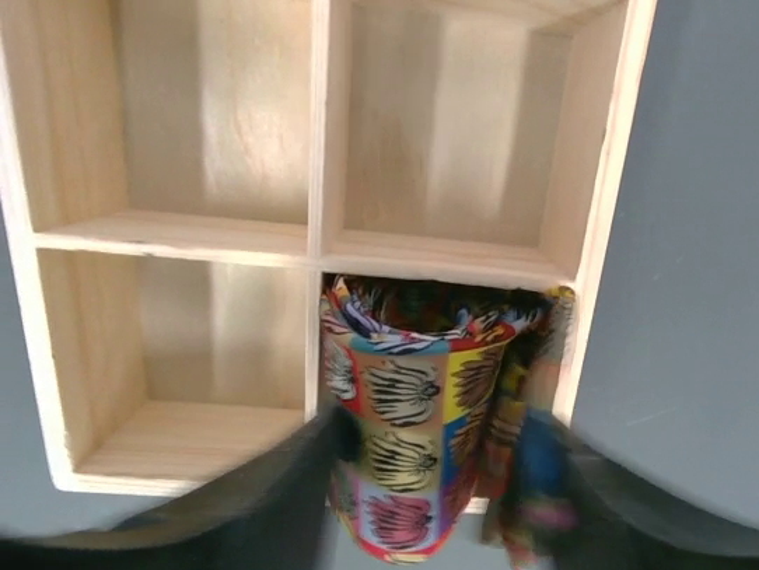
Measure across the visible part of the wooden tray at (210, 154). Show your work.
Actual size ≈ 15.7 cm
Edges: (10, 247), (605, 247)
Size in the image = 605 − 10 = 595 px
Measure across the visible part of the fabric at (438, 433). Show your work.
Actual size ≈ 7.4 cm
Edges: (432, 553), (447, 284)
Size in the image = √((447 − 432)² + (553 − 284)²) = 269 px
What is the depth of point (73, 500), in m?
0.233
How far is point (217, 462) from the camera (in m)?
0.180
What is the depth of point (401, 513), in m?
0.141
